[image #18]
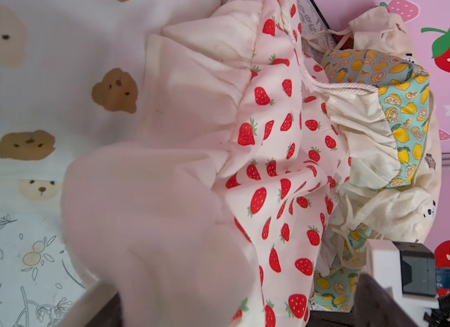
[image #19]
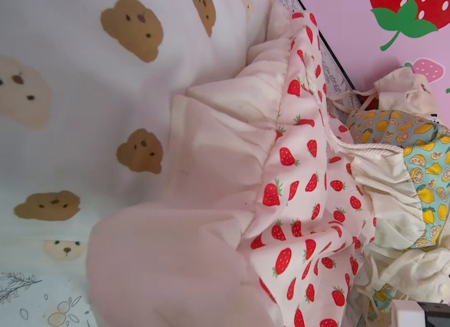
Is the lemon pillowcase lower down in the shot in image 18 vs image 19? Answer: No.
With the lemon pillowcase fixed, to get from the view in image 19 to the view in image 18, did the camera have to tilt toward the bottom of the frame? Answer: Yes.
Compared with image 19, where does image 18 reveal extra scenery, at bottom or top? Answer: Bottom.
